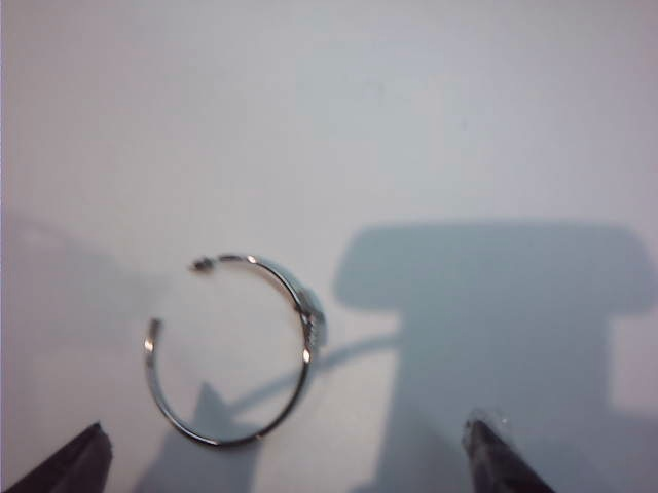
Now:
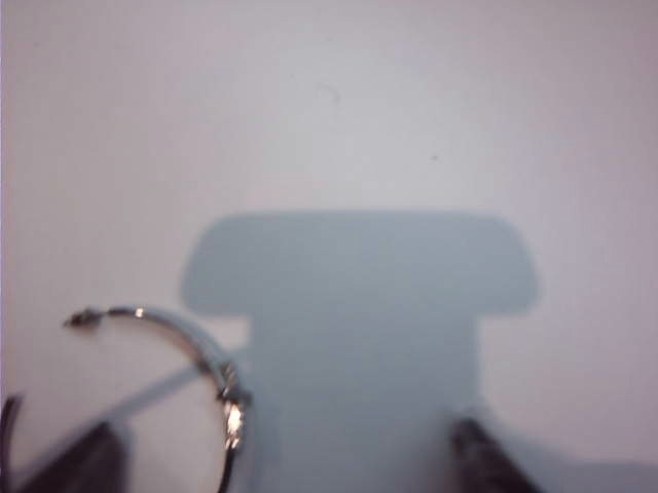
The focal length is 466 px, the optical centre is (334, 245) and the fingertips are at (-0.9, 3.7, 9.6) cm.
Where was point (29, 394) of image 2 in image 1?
[167, 319]
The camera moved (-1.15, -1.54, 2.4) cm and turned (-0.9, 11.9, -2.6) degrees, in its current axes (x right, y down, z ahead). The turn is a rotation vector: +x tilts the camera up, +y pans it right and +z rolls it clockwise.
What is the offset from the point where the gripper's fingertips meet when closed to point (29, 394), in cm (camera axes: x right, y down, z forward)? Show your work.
Match in image 1: (167, 319)
Lens distortion: small
Without the rotation = (167, 319) rotated by (0.9, -11.9, 2.6) degrees = (44, 308)
Disparity in y = 308 - 394 = -86 px
Pixels from centre = 308 - 245 = 63 px
Depth = (focal length * move down - pixels from centre * move ahead) / disparity = (466 * (-1.54) - 63 * 2.4) / (-86) = (-717.64 - 151.2) / (-86) = -868.84 / (-86) = 10.1 cm
Right of the camera = (x - centre x) * depth / focal length = (29 - 334) * 10.1 / 466 = -6.6 cm
Down from the camera = (y - centre y) * depth / focal length = (394 - 245) * 10.1 / 466 = 3.2 cm
From the fingertips = (right, down, depth) - fingertips = (-6.6, 3.2, 10.1) - (-0.9, 3.7, 9.6) = (-5.7, -0.5, 0.5) cm
Would closing now pinch that exact spot? no
